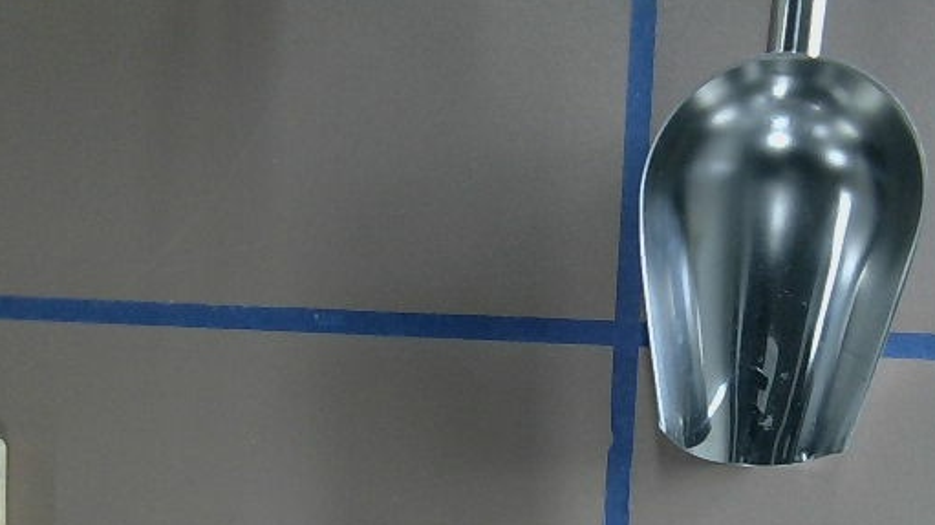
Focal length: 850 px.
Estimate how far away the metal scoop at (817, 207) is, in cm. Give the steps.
Actual span ≈ 9.7 cm
Edge pixels: (639, 207), (921, 207)
Apparent span = 921 - 639 = 282 px
Distance = focal length · actual span / apparent span = 850 · 9.7 / 282 = 29.2 cm
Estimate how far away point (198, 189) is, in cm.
35.0
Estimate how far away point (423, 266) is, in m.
0.34
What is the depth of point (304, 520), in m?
0.35
